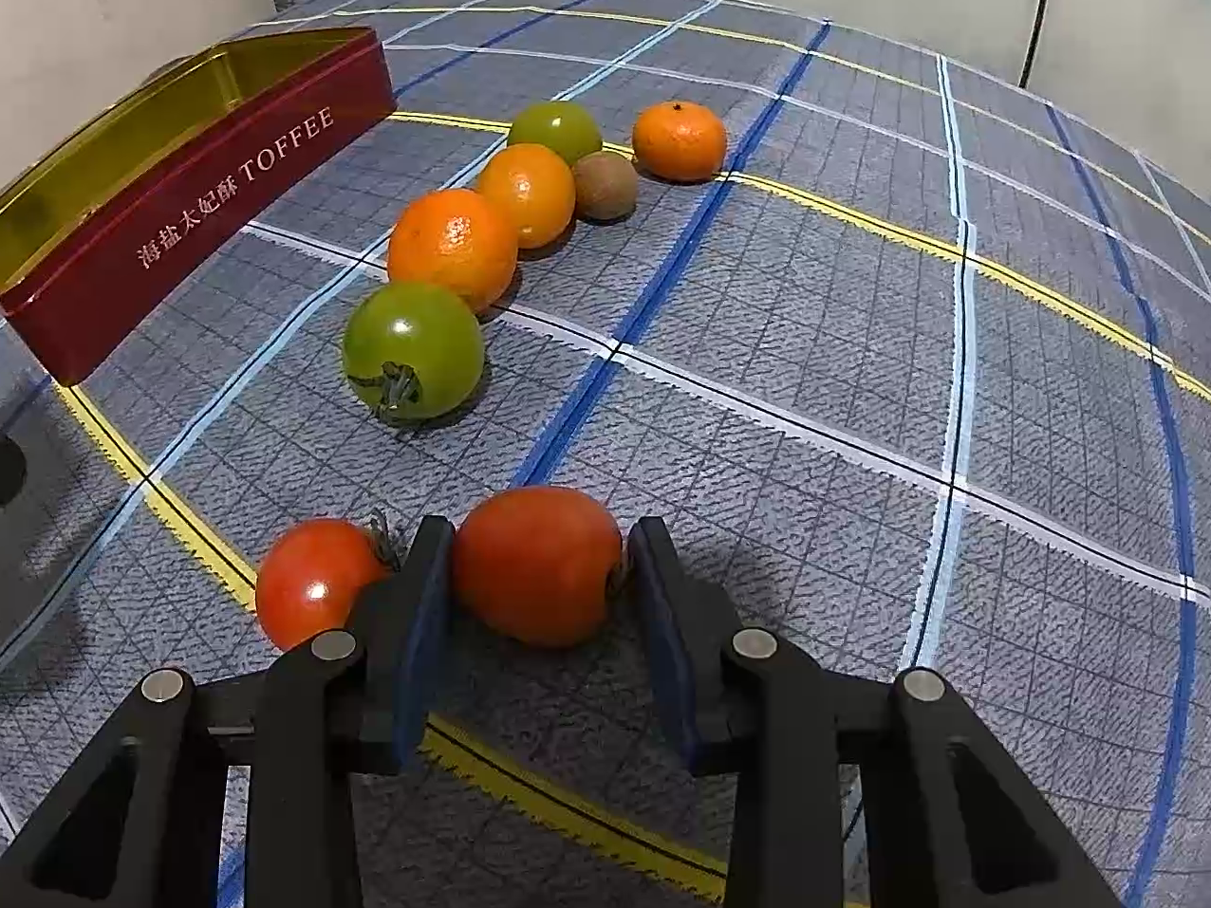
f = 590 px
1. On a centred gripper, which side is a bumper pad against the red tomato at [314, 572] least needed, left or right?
Right.
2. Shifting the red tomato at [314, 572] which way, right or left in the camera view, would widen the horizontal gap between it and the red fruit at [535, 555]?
Left.
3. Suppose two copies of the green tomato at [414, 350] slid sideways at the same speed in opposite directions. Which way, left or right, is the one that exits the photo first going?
Left.
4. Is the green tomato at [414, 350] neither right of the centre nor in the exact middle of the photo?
Yes.
